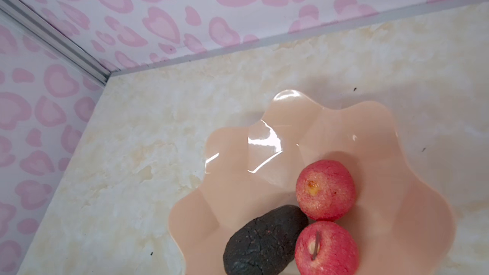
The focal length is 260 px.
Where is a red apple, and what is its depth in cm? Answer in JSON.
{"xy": [325, 253], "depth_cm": 20.2}
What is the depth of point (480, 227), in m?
0.214
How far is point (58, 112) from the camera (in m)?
0.616
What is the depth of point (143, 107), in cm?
51.2
